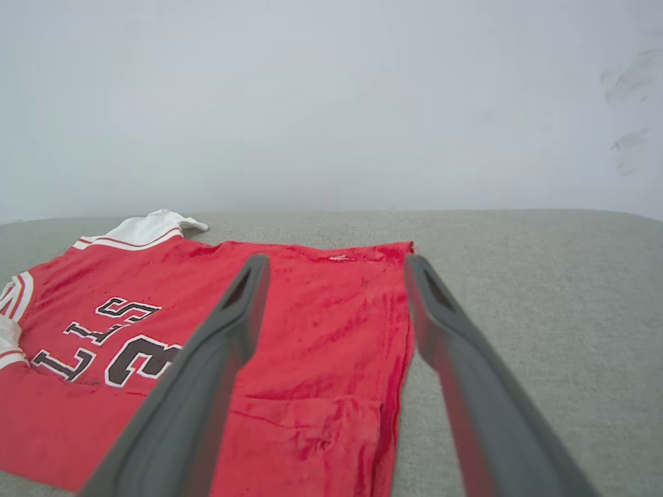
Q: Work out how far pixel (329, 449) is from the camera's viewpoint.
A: 7.6 inches
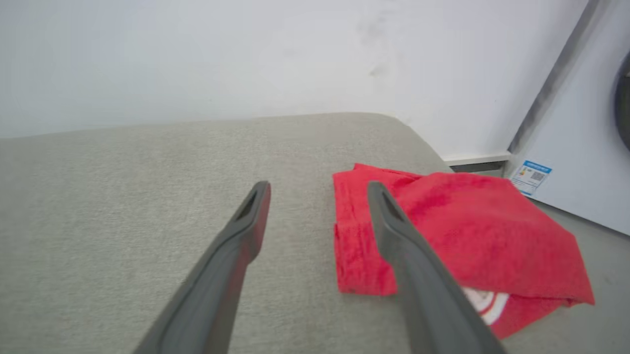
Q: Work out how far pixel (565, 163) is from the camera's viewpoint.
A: 26.0 inches
